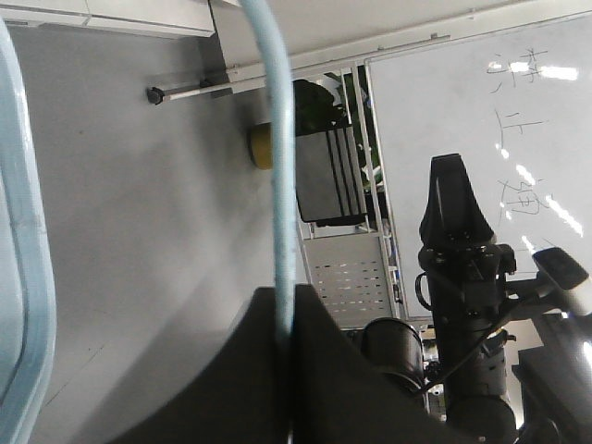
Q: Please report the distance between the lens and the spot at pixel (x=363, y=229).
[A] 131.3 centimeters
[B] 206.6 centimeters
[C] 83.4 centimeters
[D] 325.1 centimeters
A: B
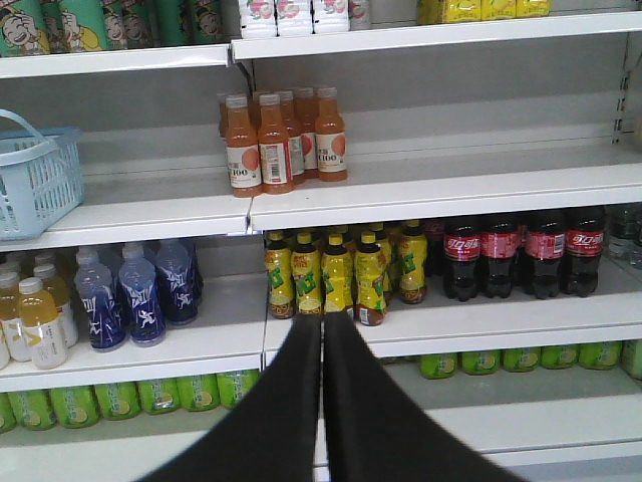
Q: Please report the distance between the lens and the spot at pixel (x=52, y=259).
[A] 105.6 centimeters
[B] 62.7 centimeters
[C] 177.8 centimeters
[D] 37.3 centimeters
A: A
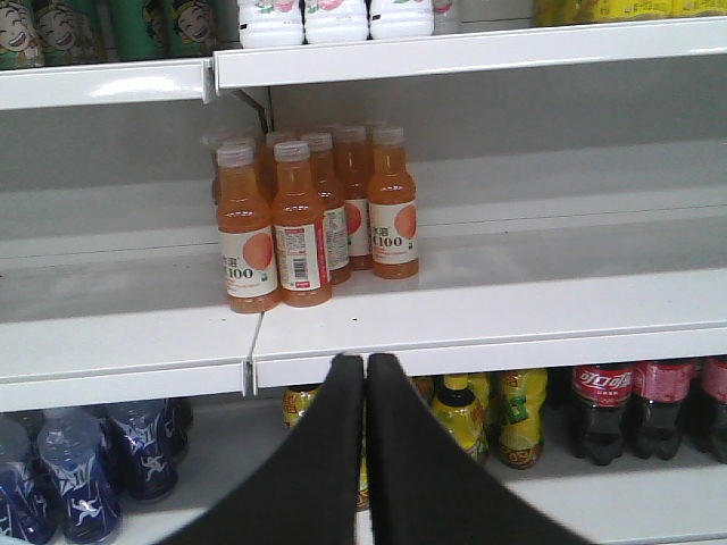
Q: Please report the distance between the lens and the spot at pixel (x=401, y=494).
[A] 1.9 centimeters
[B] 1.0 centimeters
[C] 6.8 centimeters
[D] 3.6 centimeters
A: C
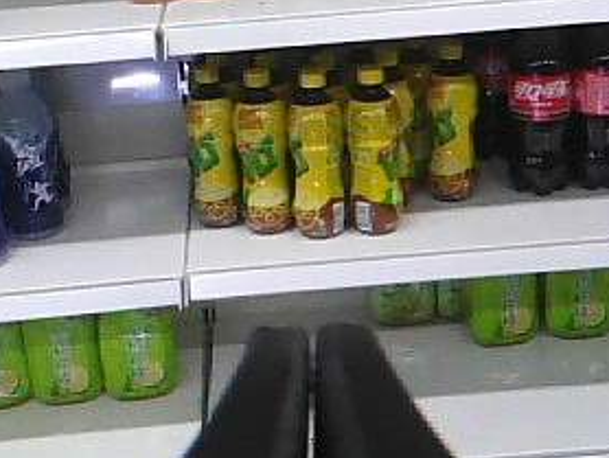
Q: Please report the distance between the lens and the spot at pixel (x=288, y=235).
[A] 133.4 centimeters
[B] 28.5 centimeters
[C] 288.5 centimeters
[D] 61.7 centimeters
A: A
